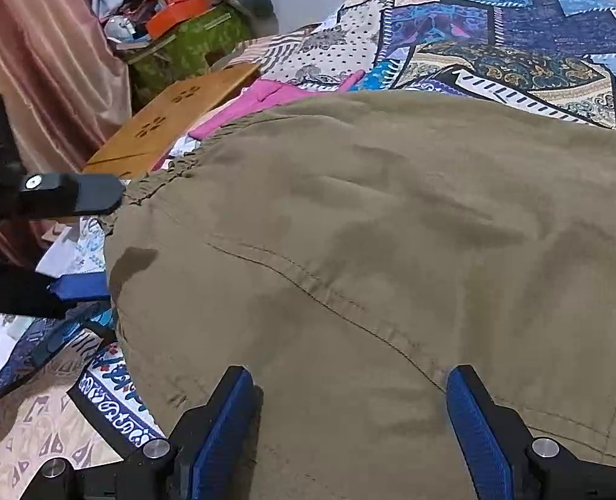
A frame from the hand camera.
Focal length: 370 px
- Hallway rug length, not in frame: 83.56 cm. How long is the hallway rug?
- 83.56 cm
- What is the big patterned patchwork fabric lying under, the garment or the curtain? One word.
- Garment
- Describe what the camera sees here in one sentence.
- Black and blue gripper fingers are at an olive-brown garment spread on a patterned patchwork cover, with a wooden board, pink cloth and a shiny pinkish curtain behind.
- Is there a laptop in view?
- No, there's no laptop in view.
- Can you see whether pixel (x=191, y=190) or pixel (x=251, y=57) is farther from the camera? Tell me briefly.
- The more distant is pixel (x=251, y=57).
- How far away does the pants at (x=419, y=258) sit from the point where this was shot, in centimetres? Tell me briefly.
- 14.3 centimeters or so.
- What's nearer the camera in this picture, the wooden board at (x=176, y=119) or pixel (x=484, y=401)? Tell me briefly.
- Pixel (x=484, y=401), it seems.
